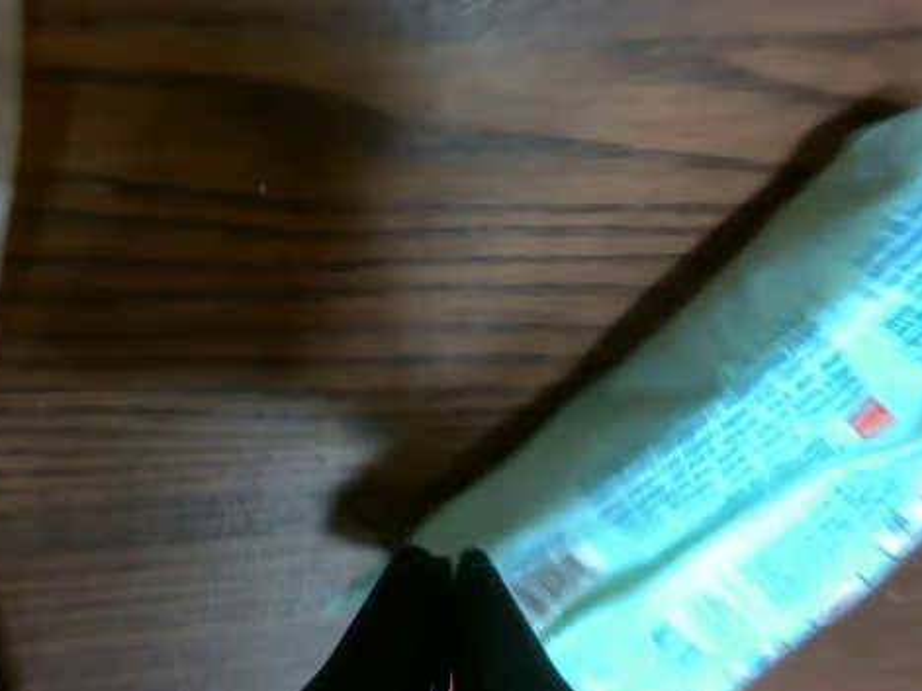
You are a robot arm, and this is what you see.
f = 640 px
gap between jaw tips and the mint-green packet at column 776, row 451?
56 millimetres.

